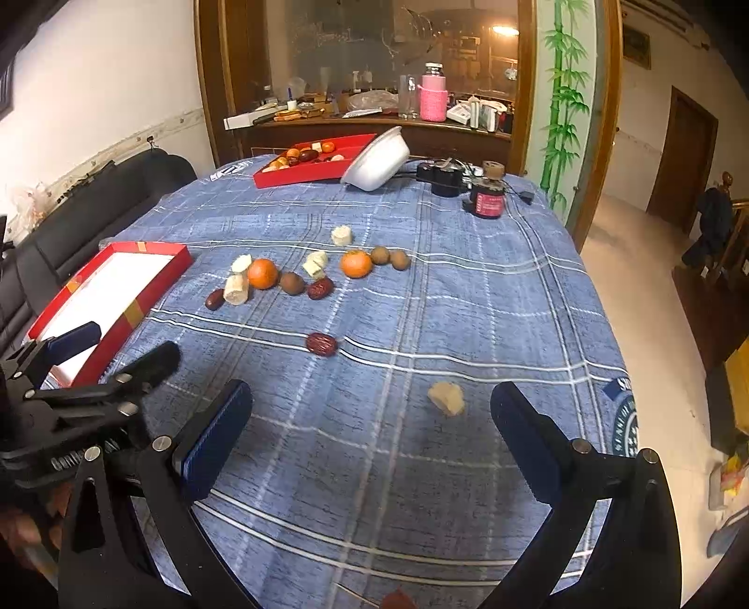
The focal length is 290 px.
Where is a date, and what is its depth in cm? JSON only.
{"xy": [321, 345], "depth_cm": 23.1}
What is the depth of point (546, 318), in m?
0.247
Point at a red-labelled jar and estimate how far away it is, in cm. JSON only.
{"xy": [486, 199], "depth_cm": 39.5}
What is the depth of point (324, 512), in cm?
14.3
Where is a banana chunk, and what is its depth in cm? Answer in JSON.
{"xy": [446, 398], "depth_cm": 18.2}
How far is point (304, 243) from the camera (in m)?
0.369
